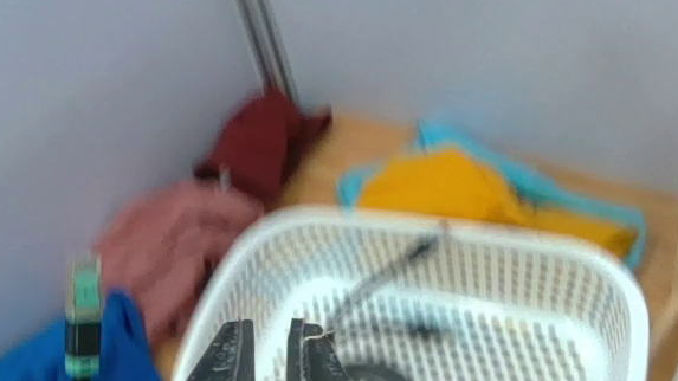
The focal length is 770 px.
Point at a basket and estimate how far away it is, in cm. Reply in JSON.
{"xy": [529, 362], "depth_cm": 64.0}
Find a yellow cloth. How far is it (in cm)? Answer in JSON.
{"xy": [440, 182], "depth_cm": 77.3}
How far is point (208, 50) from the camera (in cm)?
94.0
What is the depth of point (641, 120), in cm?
72.1
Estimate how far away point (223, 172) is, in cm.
90.4
